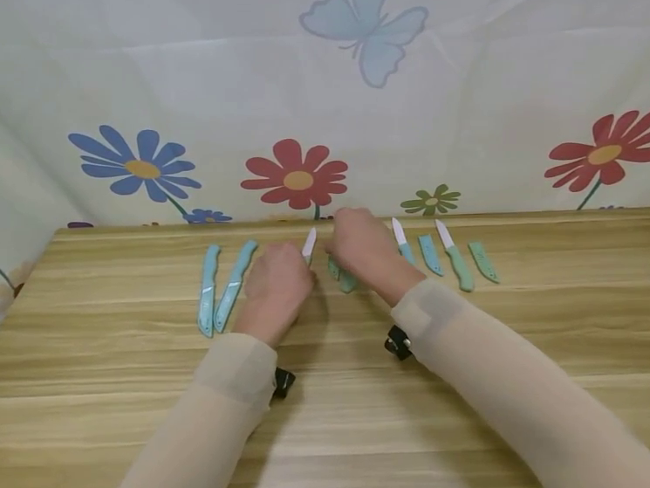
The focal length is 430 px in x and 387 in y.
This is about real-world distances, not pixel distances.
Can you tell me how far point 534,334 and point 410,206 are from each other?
271 mm

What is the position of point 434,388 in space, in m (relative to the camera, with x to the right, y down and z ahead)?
(0.127, 0.185, 0.492)

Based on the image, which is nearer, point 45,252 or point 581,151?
point 581,151

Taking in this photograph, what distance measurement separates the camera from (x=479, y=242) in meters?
0.639

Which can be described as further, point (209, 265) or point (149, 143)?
point (209, 265)

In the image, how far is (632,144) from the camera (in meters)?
0.553

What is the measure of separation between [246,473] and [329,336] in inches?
7.45

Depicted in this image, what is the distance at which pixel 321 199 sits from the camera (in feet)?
2.131

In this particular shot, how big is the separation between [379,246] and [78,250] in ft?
1.621

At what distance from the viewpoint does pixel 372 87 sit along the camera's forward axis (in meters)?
0.477

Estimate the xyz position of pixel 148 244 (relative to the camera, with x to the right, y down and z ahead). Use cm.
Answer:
(-27.8, 0.1, 69.0)

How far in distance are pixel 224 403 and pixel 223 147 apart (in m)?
0.335

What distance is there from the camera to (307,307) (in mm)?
590

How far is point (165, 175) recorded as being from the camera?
0.598 m

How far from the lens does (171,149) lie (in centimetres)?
55.1

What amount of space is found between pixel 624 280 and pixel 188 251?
0.637 meters

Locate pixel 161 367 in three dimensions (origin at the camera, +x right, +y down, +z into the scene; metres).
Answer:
(-0.203, 0.169, 0.545)

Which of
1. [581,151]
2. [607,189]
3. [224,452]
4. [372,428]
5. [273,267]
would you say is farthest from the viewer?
[607,189]

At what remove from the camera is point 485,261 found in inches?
24.20

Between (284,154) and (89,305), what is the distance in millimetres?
357

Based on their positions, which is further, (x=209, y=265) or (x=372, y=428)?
(x=209, y=265)

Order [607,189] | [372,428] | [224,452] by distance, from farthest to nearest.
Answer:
[607,189] → [372,428] → [224,452]

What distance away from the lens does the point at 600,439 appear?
1.008ft
